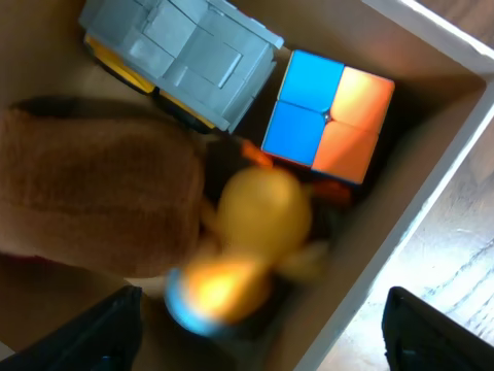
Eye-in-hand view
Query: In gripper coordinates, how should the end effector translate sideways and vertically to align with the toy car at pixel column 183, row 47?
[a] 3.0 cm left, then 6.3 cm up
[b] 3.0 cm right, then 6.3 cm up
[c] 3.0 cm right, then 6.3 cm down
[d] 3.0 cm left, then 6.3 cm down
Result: [a] 3.0 cm left, then 6.3 cm up
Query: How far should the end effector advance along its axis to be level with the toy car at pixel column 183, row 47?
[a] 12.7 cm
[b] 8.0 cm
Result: [b] 8.0 cm
